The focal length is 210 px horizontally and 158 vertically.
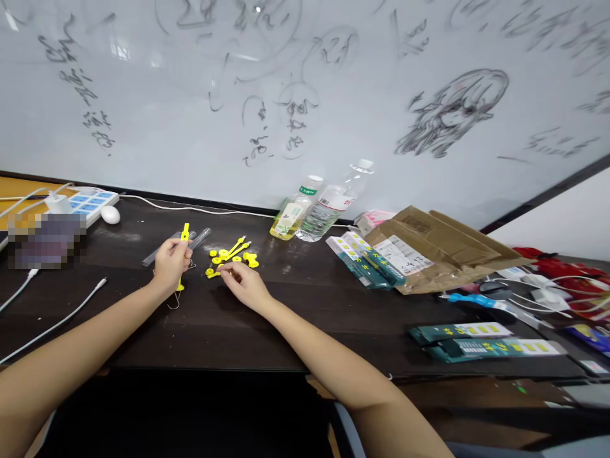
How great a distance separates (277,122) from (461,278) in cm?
64.0

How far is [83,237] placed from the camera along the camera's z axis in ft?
1.098

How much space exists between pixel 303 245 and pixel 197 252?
0.350 metres

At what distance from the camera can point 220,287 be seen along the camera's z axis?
0.398 metres

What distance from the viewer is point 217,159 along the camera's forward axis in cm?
54.1

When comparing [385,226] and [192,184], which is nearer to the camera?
[192,184]

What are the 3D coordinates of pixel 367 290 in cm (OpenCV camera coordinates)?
(14.3, 20.1, 57.7)

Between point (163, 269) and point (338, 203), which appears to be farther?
point (338, 203)

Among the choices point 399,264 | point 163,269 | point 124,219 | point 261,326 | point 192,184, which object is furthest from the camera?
point 399,264

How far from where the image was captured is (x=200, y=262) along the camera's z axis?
0.426 m

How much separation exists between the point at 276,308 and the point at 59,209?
545 millimetres

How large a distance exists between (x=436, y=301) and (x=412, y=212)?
1.026 feet

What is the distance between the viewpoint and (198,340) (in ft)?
0.961

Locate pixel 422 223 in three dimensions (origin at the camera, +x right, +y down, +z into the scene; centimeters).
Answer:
(26.7, -1.6, 61.8)

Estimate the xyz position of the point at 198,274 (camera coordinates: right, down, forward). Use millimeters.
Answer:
(-225, 130, 399)

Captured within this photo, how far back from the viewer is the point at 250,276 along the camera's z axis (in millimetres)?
354

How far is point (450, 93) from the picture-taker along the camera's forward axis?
0.586 metres

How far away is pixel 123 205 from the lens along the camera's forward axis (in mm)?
487

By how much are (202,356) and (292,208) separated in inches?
17.42

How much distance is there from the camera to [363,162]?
534 mm

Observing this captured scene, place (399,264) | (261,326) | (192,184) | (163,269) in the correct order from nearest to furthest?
(163,269)
(261,326)
(192,184)
(399,264)

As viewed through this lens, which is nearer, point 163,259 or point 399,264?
point 163,259

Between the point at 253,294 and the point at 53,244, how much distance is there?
47.4 centimetres
